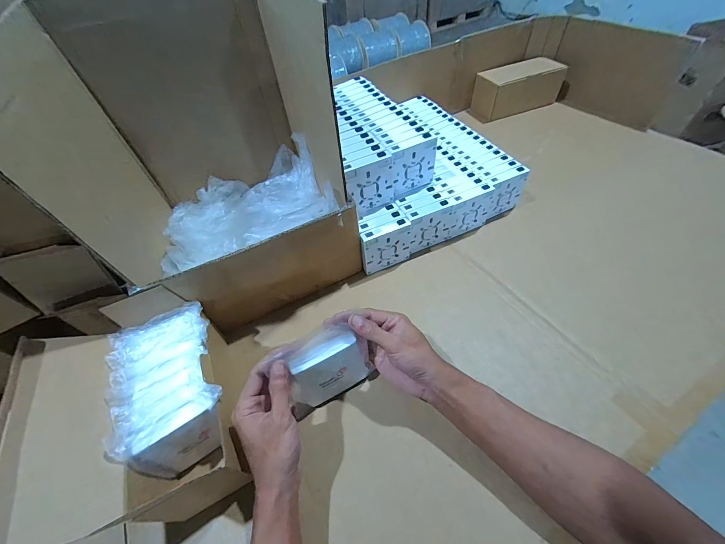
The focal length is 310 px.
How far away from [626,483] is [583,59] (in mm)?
1003

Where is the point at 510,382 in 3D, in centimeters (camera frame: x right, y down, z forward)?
(20.3, 15.2, 42.0)

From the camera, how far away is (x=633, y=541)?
0.262 metres

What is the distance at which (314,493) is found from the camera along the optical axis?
355 millimetres

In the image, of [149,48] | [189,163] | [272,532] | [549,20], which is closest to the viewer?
[272,532]

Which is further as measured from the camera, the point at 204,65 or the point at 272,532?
the point at 204,65

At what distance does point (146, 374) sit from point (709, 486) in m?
1.471

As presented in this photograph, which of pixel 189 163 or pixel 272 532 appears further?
pixel 189 163

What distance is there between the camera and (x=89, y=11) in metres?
0.390

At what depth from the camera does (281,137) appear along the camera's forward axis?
2.024ft

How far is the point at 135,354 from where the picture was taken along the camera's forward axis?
366 mm

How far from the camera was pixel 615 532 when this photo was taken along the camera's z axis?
0.885 feet

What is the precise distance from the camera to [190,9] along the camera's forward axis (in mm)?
434

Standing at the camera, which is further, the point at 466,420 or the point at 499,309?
the point at 499,309

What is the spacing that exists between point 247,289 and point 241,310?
1.56 inches

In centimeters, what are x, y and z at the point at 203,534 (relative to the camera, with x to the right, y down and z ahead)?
(-17.6, 29.1, 33.8)

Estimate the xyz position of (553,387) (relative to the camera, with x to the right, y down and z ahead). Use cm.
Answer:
(25.5, 15.4, 40.8)

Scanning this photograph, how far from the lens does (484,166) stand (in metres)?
0.574

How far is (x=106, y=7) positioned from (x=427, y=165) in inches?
19.26

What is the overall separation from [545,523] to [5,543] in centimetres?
47.4

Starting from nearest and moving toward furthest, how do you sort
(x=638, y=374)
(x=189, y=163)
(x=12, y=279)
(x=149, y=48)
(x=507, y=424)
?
(x=507, y=424) < (x=12, y=279) < (x=638, y=374) < (x=149, y=48) < (x=189, y=163)

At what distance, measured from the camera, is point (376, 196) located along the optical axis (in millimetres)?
510

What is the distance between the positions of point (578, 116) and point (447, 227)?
1.738ft
